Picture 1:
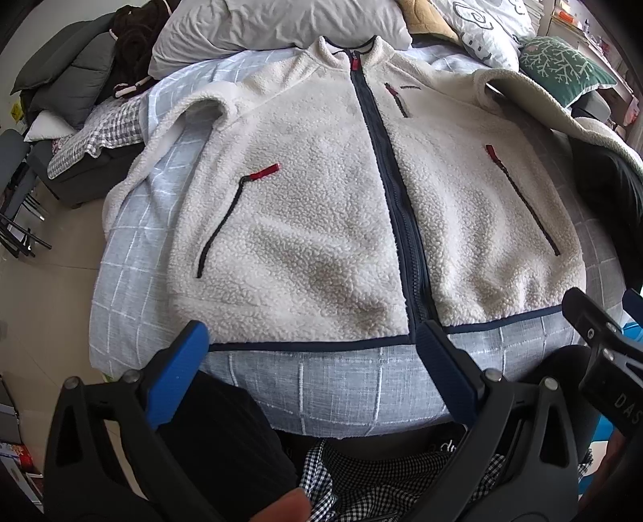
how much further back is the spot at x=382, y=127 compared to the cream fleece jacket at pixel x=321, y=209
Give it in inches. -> Approximately 2.6 in
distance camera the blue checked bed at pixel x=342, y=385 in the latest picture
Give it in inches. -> Approximately 7.9 in
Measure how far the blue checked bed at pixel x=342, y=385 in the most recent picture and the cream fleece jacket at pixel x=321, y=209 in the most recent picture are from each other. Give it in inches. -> Approximately 7.1 in
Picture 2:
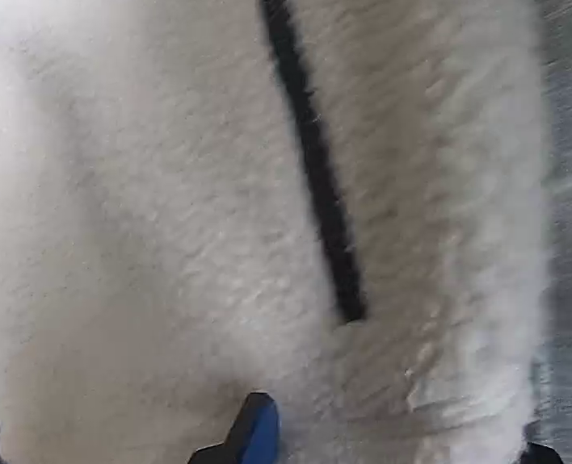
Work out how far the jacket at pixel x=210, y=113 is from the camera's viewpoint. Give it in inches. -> Approximately 5.1 in
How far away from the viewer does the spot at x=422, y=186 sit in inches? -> Approximately 3.5 in
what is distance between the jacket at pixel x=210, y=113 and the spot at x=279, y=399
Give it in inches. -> Approximately 3.0 in
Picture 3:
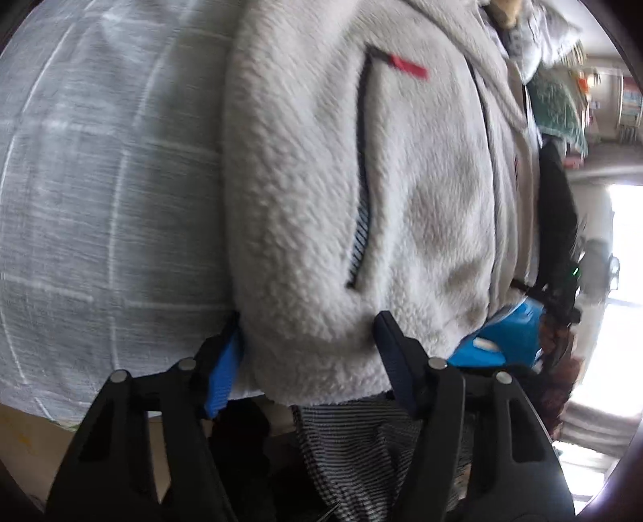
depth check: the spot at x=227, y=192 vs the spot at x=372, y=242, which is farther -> The spot at x=372, y=242
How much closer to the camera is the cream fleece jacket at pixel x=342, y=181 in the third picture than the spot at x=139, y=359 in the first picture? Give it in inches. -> 5.0 in
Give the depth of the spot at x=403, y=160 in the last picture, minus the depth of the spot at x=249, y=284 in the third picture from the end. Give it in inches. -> -3.7 in
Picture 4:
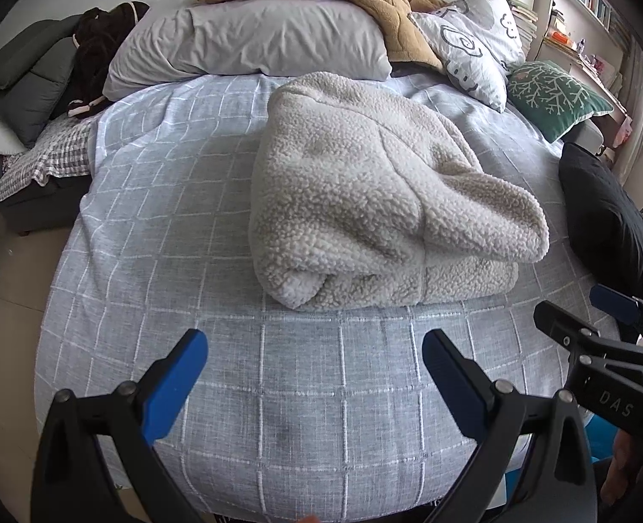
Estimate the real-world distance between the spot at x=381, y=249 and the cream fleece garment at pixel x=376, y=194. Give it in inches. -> Approximately 1.6 in
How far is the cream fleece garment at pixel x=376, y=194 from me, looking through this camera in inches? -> Approximately 6.8 in
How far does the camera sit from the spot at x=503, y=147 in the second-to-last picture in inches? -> Approximately 10.4 in
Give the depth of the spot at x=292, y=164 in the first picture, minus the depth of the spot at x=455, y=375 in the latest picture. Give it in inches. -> 8.9 in
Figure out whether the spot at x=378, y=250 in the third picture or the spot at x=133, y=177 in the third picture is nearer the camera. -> The spot at x=133, y=177 in the third picture
